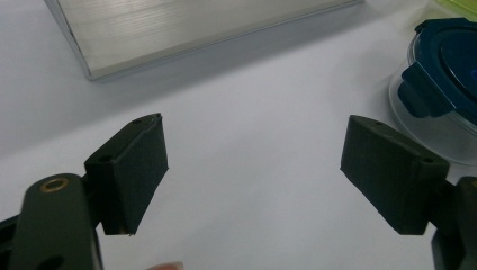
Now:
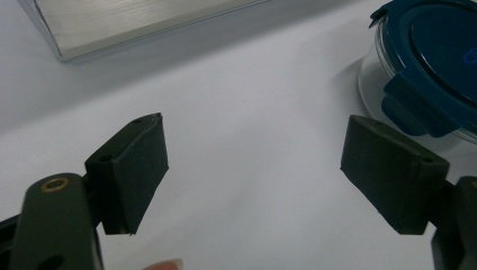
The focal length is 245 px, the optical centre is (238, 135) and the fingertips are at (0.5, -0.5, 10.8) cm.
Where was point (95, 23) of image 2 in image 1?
[121, 46]
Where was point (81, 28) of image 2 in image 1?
[109, 51]
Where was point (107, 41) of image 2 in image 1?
[132, 62]
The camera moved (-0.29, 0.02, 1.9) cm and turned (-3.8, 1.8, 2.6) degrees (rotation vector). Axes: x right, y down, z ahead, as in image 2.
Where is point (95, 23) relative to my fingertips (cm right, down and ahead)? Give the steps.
Match in image 1: (121, 46)
Lens distortion: small
Corrected for the turn = (121, 46) rotated by (3.8, -1.8, -2.6) degrees = (104, 31)
Parallax in x = 104 - 95 = 9 px, too small to triangulate
Estimated depth ~ 21.4 cm
Right of the camera ~ -12.7 cm
Down from the camera ~ -9.9 cm
Offset = (right, down, depth) - fingertips = (-12.7, -9.9, 21.4) - (0.5, -0.5, 10.8) = (-13.2, -9.4, 10.6) cm
Between the fingers? no
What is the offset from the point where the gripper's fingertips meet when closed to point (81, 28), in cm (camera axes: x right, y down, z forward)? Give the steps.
Match in image 1: (109, 51)
Lens distortion: small
Corrected for the turn = (109, 51) rotated by (3.8, -1.8, -2.6) degrees = (91, 37)
Parallax in x = 91 - 81 = 10 px
Pixels from centre = 91 - 238 = -147 px
Depth = (focal length * move right - pixels from centre * move ahead) / parallax = (245 * (-0.29) - (-147) * 1.9) / 10 = (-71.05 - (-279.3)) / 10 = 208.25 / 10 = 20.8 cm
Right of the camera ~ -13.5 cm
Down from the camera ~ -9.2 cm
Offset = (right, down, depth) - fingertips = (-13.5, -9.2, 20.8) - (0.5, -0.5, 10.8) = (-14.0, -8.7, 10.0) cm
Between the fingers? no
